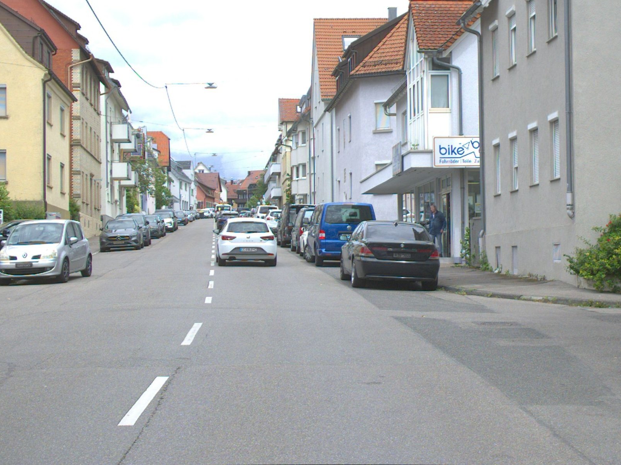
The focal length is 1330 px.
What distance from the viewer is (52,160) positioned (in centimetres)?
5964

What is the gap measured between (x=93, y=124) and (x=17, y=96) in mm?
16279

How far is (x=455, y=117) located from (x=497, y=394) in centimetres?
3029

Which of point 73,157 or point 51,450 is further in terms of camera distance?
point 73,157

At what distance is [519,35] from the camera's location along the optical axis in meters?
32.3

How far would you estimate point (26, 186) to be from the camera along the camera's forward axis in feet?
195

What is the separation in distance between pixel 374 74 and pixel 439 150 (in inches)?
948

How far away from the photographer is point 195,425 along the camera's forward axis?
9.78 meters

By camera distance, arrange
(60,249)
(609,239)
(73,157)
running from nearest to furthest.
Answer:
(609,239), (60,249), (73,157)

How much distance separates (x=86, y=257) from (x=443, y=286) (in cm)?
963

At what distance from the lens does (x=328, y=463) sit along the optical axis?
824 cm

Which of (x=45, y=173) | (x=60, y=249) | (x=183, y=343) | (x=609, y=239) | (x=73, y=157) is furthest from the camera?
(x=73, y=157)

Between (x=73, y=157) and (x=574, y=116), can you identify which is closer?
(x=574, y=116)

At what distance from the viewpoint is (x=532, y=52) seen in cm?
3089

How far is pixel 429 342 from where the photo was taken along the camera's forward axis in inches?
641

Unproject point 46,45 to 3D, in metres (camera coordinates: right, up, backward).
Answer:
(-12.30, 8.67, -62.12)

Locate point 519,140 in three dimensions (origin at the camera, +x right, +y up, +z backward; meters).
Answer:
(5.10, 2.24, -32.45)

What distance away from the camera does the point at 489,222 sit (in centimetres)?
3736

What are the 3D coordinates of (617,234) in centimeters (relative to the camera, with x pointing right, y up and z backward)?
(601, -4, -2591)

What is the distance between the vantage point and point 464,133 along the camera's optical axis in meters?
41.4

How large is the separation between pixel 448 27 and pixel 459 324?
24560 millimetres

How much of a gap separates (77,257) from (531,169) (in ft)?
36.7
